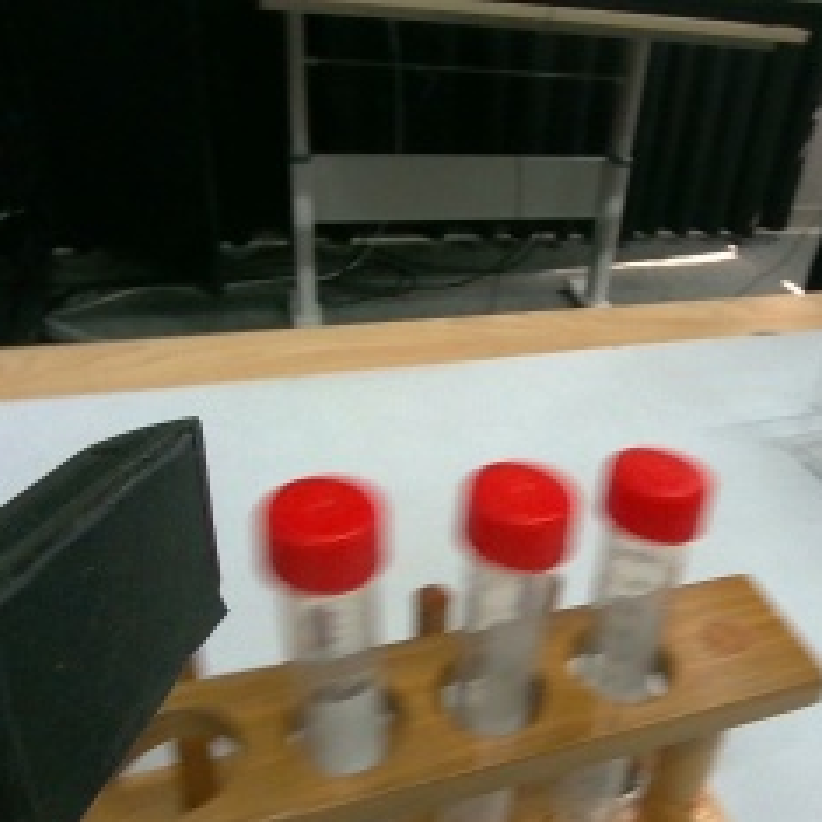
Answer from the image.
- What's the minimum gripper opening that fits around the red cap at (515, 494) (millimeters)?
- The red cap at (515, 494) measures 17 mm across.
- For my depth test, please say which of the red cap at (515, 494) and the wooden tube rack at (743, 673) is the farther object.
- Of the red cap at (515, 494) and the wooden tube rack at (743, 673), the one farther from the camera is the wooden tube rack.
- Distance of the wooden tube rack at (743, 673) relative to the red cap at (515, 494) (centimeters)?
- Straight-line distance, the red cap at (515, 494) to the wooden tube rack at (743, 673): 7.2 cm.
